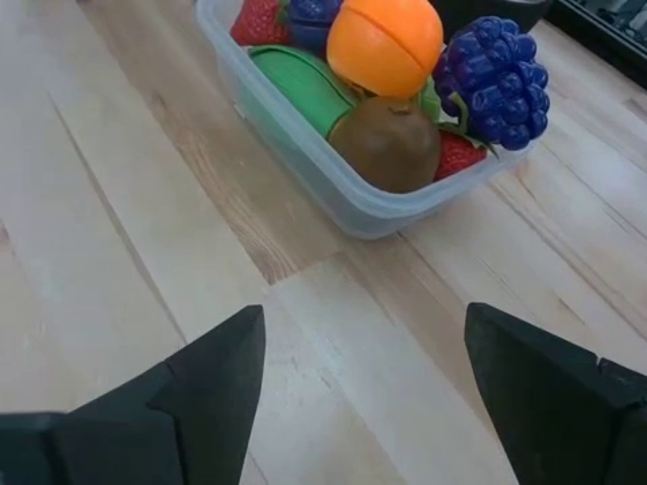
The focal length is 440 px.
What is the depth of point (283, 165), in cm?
25.1
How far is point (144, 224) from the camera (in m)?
0.211
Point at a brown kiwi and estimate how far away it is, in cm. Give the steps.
Position in the image: (384, 142)
Opposite edges: (357, 106), (432, 181)
Apparent size = sqrt((432 - 357)**2 + (181 - 106)**2) = 106 px
Actual size ~ 4.7 cm
Distance from the camera = focal length * actual size / apparent size = 440 * 4.7 / 106 = 19.5 cm
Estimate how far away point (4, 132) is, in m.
0.225
